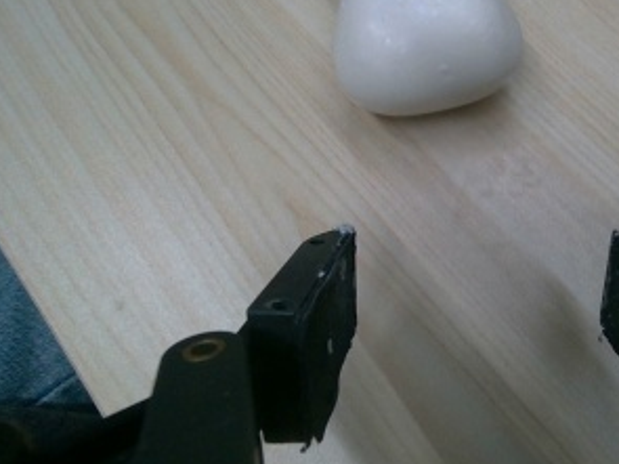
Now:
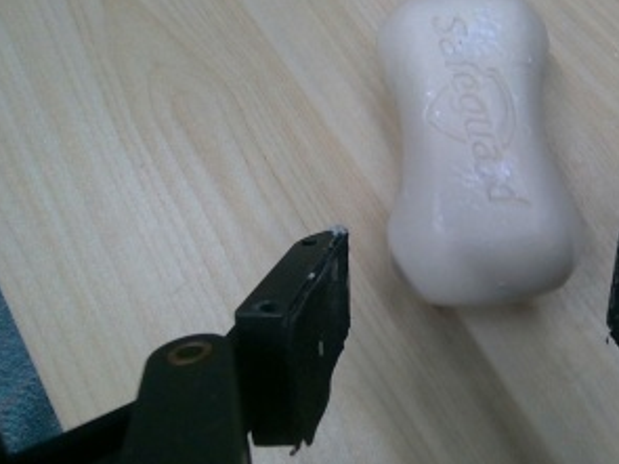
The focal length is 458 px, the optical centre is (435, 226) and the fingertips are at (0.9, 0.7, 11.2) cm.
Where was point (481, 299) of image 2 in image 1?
[428, 91]
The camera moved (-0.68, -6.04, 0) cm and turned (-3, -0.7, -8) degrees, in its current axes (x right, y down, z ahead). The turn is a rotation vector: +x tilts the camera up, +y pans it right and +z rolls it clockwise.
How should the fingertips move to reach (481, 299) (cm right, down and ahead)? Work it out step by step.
Same point in image 1: (428, 91)
Lens distortion: small
Without the rotation = (428, 91) rotated by (3, 0.7, 8) degrees = (454, 65)
Parallax in y = 65 − 299 = -234 px
Pixels from centre = 65 − 226 = -161 px
Depth = (focal length × move down − pixels from centre × move ahead) / parallax = (458 × (-6.04) − (-161) × 0) / (-234) = (-2766.32 − 0) / (-234) = -2766.32 / (-234) = 11.8 cm
Right of the camera = (x − centre x) × depth / focal length = (481 − 435) × 11.8 / 458 = 1.2 cm
Down from the camera = (y − centre y) × depth / focal length = (299 − 226) × 11.8 / 458 = 1.9 cm
Offset = (right, down, depth) − fingertips = (1.2, 1.9, 11.8) − (0.9, 0.7, 11.2) = (0.3, 1.2, 0.6) cm
Is that point where the fingertips would close? maybe
